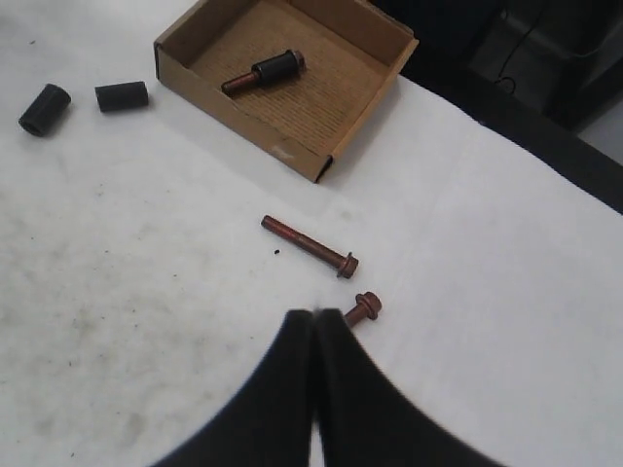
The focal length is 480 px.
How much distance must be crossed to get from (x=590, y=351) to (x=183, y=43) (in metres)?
0.385

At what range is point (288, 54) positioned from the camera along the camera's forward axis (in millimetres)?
391

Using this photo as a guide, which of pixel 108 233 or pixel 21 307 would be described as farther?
pixel 108 233

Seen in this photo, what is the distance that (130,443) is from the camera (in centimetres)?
26.5

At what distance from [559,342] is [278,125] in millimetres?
269

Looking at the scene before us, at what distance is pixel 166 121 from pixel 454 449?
0.336 metres

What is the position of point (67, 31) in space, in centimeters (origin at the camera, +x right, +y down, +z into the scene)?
(-18.8, -13.8, 37.1)

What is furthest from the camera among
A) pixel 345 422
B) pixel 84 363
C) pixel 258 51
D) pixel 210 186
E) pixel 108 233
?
pixel 258 51

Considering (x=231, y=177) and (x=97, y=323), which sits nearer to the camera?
(x=97, y=323)

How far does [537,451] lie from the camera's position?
319mm

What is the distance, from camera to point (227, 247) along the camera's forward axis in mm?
327

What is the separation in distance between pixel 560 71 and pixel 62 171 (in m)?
1.718

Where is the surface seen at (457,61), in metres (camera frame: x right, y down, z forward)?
(0.142, -0.146, 0.469)

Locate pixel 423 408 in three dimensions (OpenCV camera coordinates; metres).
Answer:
(0.073, 0.129, 0.313)

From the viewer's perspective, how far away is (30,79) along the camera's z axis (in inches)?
13.60

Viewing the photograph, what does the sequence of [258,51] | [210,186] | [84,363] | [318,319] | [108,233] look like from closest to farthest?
1. [318,319]
2. [84,363]
3. [108,233]
4. [210,186]
5. [258,51]

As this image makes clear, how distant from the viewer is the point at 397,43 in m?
0.415

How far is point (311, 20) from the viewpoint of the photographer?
0.437 meters

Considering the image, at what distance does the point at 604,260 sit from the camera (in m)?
0.404

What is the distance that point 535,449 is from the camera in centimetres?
31.9

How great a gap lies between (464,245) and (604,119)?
3.561 ft

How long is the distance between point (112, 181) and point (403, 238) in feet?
0.702

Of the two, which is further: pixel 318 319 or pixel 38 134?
pixel 38 134
